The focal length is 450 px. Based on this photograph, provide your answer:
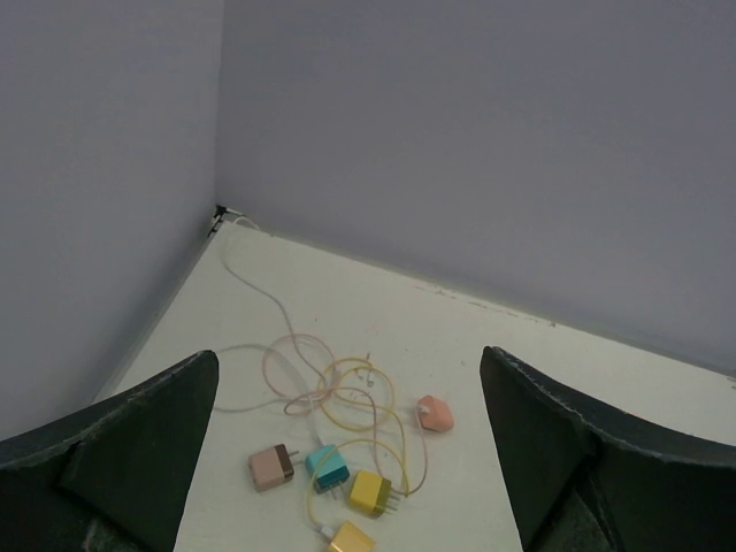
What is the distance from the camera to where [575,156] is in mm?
671

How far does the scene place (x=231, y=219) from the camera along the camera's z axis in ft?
2.746

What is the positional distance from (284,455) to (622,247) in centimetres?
64.3

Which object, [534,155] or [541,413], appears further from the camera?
[534,155]

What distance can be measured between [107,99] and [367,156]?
38.5 centimetres

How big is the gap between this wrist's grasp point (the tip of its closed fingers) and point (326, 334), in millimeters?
568

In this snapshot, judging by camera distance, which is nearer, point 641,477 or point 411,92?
point 641,477

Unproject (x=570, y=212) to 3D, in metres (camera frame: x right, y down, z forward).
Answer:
(0.323, -0.112, 0.737)

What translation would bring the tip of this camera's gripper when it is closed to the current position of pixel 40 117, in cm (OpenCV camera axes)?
(-26.6, -15.7, 21.5)

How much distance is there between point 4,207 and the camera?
0.354 metres

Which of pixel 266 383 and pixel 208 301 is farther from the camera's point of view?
pixel 208 301

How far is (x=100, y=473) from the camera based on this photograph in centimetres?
8.3

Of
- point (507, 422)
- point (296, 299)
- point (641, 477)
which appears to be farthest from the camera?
point (296, 299)

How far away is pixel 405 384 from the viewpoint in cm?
68.3

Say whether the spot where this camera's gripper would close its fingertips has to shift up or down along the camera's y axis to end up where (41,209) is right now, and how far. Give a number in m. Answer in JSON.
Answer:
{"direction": "up", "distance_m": 0.087}

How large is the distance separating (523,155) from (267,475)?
1.876 ft

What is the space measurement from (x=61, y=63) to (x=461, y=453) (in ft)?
2.060

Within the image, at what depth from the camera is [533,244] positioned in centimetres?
79.2

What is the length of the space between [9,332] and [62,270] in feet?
0.252

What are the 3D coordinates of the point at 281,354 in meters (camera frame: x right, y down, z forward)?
(-0.139, 0.110, 0.660)

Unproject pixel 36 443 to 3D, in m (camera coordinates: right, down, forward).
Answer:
(-0.060, 0.029, 0.079)

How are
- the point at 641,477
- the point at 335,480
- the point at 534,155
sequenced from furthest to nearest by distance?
the point at 534,155 > the point at 335,480 > the point at 641,477

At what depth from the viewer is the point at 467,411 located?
2.230ft

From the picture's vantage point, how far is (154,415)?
0.104m

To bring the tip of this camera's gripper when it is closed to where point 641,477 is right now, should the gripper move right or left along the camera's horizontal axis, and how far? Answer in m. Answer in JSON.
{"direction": "right", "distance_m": 0.045}

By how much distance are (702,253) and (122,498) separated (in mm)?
903

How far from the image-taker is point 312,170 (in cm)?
76.4
